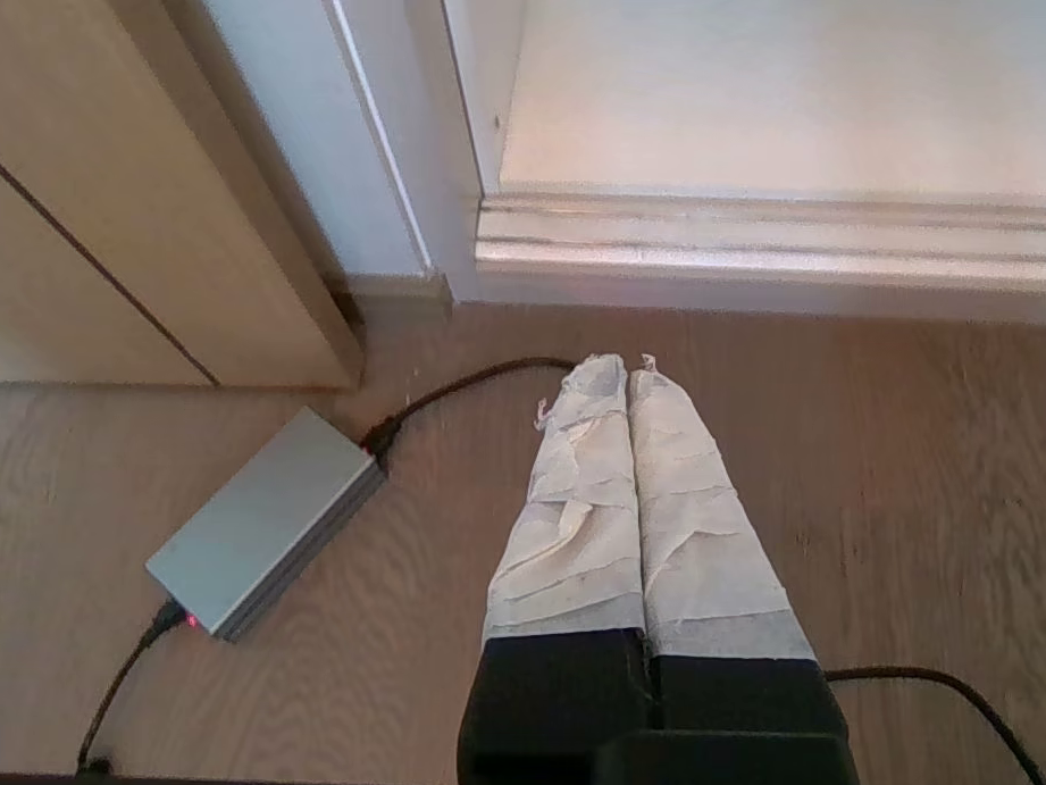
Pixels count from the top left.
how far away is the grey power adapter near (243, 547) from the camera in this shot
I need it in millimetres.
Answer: Its depth is about 691 millimetres.
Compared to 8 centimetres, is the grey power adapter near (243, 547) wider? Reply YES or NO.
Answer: YES
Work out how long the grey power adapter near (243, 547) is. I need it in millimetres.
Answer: I'd guess 213 millimetres.
